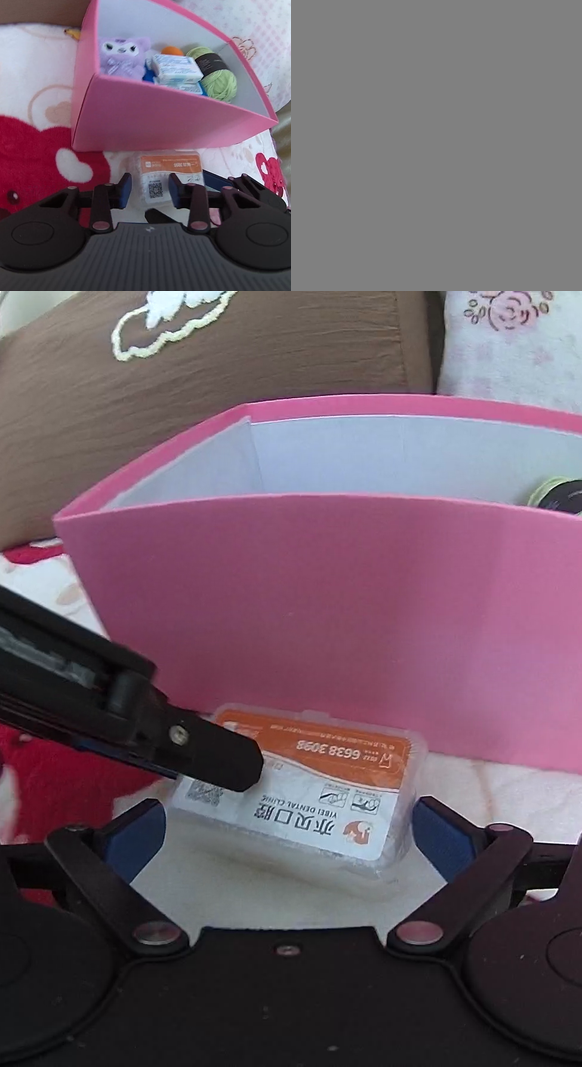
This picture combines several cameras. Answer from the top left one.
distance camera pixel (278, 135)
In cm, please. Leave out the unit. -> 65.6
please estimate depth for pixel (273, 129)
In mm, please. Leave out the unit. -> 663
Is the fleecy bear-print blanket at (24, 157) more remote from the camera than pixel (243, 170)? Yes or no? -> No
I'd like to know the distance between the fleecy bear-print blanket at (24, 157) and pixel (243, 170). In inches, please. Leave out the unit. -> 13.7
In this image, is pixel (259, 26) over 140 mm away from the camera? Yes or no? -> Yes
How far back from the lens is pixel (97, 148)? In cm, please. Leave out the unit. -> 16.1
